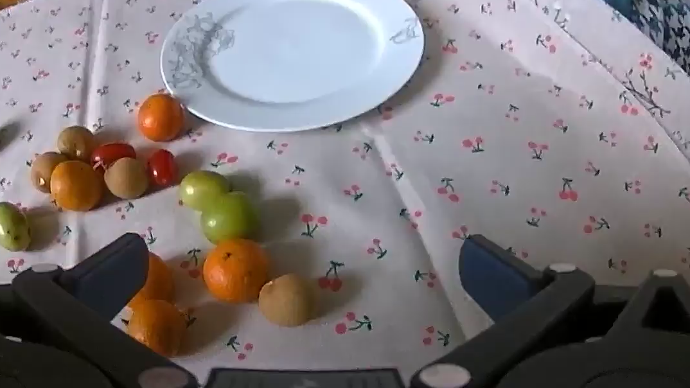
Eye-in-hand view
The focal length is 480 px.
With the red tomato at (161, 162) as the reference, is the cloth at (543, 130) to its left or right in the image?
Answer:
right
Assess: is the orange at (236, 270) narrow enough for a finger spread of 2 in?
Answer:
yes
Is the round white ceramic plate at (279, 52) positioned on the right or on the left of the cloth at (543, 130), as seen in the image?
Answer:
left
Would a person carrying the orange at (236, 270) over to the cloth at (543, 130) have to move it toward the right or the left side of the photo?
Answer:
right
In comparison to the round white ceramic plate at (279, 52), how is the orange at (236, 270) placed relative to the camera: closer or farther?
Answer:
closer
